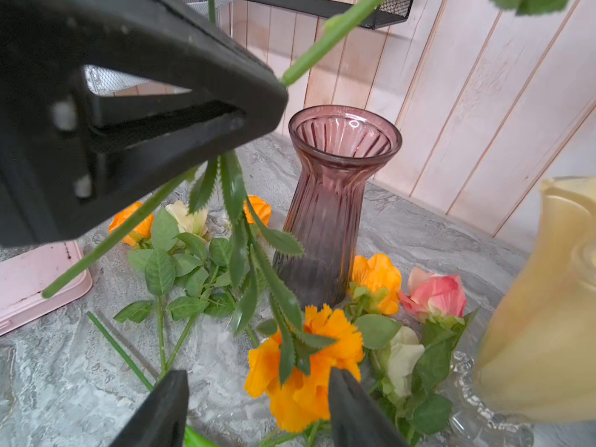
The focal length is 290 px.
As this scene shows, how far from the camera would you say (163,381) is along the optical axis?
0.076 m

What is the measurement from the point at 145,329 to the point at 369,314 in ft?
0.867

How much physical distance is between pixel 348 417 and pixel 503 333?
242 mm

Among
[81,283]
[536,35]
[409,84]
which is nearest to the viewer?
[81,283]

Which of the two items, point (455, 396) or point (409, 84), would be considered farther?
point (409, 84)

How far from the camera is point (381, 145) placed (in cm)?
28.6

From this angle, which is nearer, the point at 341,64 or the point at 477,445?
the point at 477,445

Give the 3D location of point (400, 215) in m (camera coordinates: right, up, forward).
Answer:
(0.177, 0.013, 0.535)

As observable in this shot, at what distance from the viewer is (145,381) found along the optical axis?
0.900 feet

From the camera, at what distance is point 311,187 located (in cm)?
28.2

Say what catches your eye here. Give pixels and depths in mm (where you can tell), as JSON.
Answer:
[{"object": "table", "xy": [1, 412], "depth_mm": 248}, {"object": "purple vase", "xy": [336, 199], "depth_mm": 279}, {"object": "flowers", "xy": [306, 398]}]

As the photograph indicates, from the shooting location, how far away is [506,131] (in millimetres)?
481

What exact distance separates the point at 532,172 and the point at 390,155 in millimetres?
364

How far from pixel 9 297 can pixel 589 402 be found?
0.536m

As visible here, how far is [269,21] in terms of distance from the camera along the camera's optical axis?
634 mm

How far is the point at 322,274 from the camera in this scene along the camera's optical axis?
1.125ft

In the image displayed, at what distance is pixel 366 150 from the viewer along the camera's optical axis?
11.54 inches

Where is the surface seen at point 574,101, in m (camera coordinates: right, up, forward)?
(0.360, 0.150, 0.427)
